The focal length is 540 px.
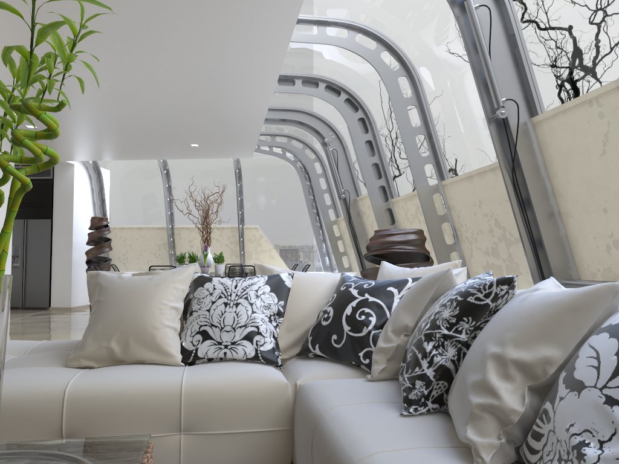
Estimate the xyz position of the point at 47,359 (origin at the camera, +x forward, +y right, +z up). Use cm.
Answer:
(265, -130, -63)

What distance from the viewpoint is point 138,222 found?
1180cm

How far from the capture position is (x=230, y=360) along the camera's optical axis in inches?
102

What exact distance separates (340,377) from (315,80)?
4.96 metres

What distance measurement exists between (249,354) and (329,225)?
23.8ft

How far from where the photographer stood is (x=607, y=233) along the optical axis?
319 centimetres

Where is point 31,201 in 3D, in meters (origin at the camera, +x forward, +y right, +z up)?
(10.74, -5.57, 0.61)

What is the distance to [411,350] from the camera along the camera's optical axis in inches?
72.5

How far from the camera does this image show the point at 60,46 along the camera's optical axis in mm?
1423

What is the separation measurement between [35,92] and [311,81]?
10.6 feet

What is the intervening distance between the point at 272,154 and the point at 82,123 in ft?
12.6

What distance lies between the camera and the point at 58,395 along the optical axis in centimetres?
215

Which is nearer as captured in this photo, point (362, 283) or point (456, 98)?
point (362, 283)

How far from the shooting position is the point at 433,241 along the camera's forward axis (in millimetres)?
5157

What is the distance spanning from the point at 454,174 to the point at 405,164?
1147mm

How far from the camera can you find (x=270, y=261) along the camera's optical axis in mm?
11718

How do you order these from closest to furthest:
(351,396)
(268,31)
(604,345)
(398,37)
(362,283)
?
1. (604,345)
2. (351,396)
3. (362,283)
4. (268,31)
5. (398,37)

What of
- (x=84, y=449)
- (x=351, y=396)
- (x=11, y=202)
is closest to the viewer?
(x=11, y=202)

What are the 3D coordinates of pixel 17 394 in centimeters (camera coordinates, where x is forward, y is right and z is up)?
(213, -116, -64)

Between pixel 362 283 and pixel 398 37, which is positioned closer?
pixel 362 283

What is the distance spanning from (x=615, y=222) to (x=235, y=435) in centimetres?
243

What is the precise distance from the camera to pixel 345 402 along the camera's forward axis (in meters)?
1.88

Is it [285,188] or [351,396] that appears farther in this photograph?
[285,188]
